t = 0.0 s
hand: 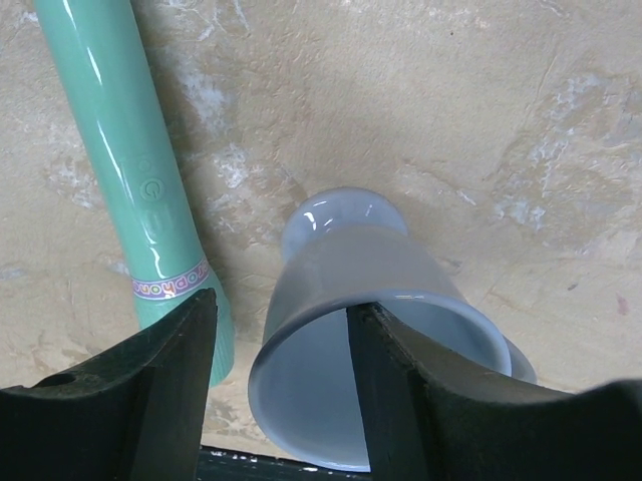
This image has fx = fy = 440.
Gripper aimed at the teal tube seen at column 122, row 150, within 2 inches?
No.
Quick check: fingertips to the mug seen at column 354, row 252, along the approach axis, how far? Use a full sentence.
The fingertips would draw level with the mug seen at column 354, row 252 after a forward move of 1.1 inches.
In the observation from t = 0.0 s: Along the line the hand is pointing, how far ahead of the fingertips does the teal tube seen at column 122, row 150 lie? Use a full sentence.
The remaining forward travel before the fingers are even with the teal tube seen at column 122, row 150 is 2.3 inches.
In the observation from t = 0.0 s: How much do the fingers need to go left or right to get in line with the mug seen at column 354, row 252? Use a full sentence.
The lateral move that lines the hand up with the mug seen at column 354, row 252 is 1.1 inches to the right.
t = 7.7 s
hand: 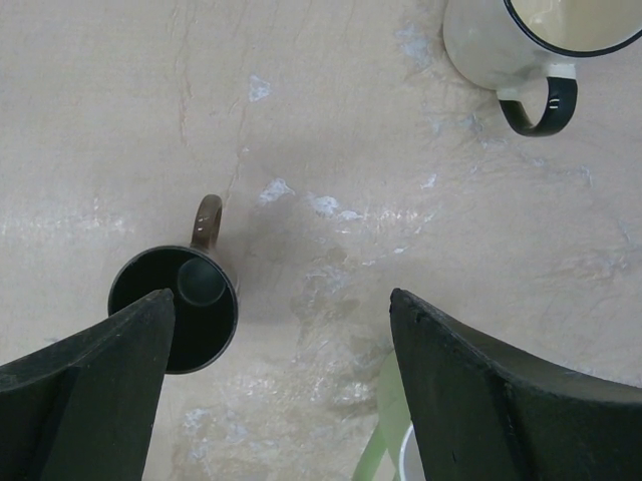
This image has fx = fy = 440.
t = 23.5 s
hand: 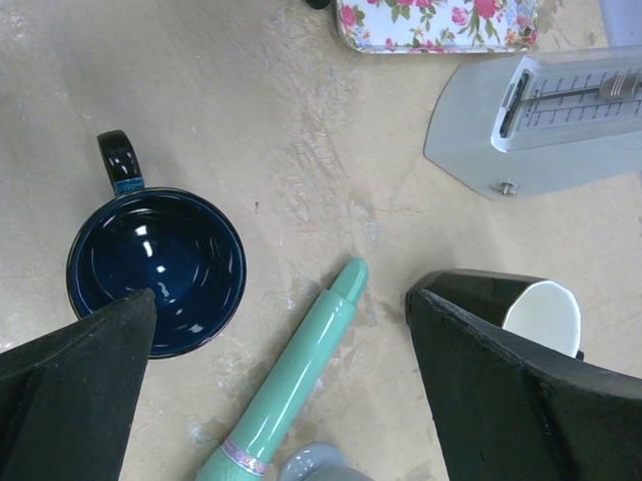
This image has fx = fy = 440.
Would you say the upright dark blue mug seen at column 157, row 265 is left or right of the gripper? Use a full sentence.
With respect to the fingers, the upright dark blue mug seen at column 157, row 265 is located on the left.
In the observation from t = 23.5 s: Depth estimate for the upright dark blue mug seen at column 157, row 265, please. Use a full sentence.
Looking through the camera, the upright dark blue mug seen at column 157, row 265 is about 11.6 inches away.
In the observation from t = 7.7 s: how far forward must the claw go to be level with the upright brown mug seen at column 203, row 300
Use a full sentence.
The fingertips would draw level with the upright brown mug seen at column 203, row 300 after a forward move of 3.9 inches.
